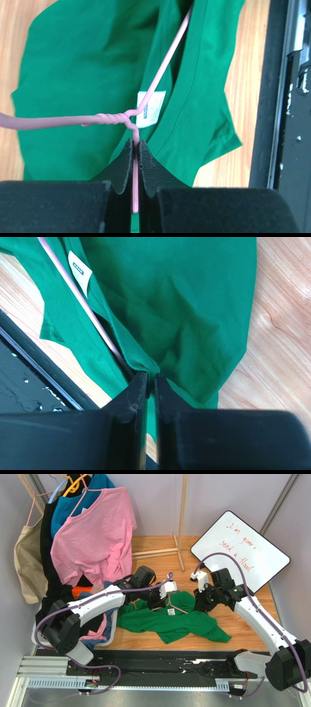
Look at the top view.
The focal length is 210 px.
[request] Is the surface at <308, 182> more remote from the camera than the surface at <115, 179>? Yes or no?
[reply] yes
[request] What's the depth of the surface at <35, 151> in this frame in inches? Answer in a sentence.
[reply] It's 9.1in away.
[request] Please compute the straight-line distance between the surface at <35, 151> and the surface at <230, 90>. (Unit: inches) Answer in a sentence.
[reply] My estimate is 10.0in.
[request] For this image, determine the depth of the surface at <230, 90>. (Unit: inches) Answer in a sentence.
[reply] The depth is 11.1in.
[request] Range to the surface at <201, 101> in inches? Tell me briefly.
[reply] Estimated at 9.5in.
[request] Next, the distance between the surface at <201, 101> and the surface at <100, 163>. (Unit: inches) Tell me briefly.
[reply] 5.4in
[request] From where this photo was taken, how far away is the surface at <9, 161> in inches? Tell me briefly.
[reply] About 9.5in from the camera.
